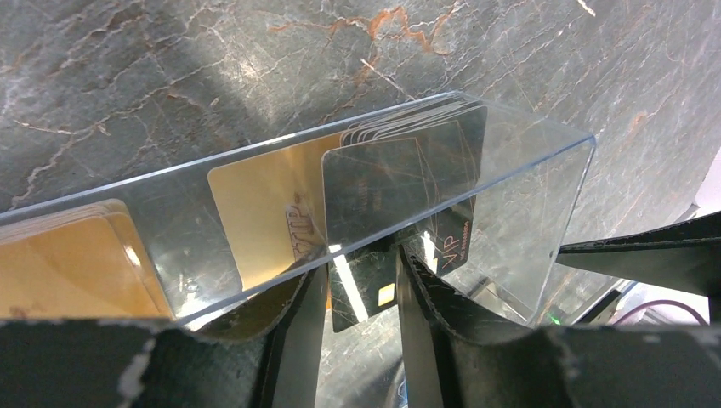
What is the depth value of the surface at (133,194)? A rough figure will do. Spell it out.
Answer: Eleven centimetres
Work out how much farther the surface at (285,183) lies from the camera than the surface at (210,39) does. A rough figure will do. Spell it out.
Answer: Three centimetres
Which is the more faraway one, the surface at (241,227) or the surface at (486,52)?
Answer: The surface at (486,52)
